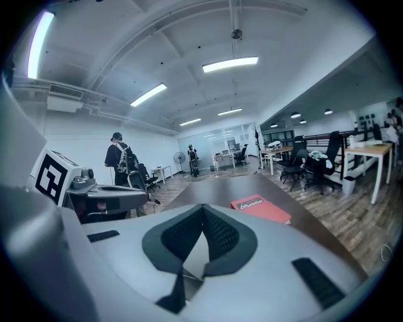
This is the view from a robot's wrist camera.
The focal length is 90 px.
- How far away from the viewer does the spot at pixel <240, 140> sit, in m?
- 5.23 m
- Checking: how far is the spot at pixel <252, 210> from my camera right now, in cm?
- 36 cm
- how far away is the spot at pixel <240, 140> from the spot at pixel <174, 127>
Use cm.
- 421 cm
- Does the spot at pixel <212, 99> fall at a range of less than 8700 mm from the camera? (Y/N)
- Y
